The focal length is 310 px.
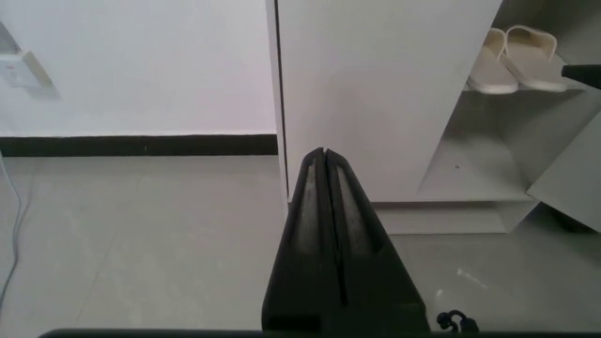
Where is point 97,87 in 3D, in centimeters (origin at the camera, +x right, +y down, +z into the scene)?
(-37.2, -16.0, 56.4)

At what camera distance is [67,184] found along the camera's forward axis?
0.64 meters

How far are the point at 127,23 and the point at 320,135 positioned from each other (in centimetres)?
37.5

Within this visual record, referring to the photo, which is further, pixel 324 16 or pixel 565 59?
pixel 565 59

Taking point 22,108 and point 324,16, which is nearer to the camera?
point 324,16

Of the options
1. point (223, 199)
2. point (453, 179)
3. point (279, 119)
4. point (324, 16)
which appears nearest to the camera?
point (324, 16)

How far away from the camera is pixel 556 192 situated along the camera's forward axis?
0.44 meters

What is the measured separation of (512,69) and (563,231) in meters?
0.39

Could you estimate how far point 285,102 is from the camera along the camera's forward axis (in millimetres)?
335

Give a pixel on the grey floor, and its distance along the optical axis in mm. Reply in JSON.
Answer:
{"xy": [140, 235], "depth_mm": 567}

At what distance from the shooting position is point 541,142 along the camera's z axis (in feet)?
1.49

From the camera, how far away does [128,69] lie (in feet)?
1.77

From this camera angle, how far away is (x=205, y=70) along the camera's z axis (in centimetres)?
54.1

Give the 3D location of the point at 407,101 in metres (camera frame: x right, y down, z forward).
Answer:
(0.123, -0.080, 0.338)

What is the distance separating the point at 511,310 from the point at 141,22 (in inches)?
29.99

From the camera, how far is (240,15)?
1.559 feet

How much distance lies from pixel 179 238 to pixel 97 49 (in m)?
0.36

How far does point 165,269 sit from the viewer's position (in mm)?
527
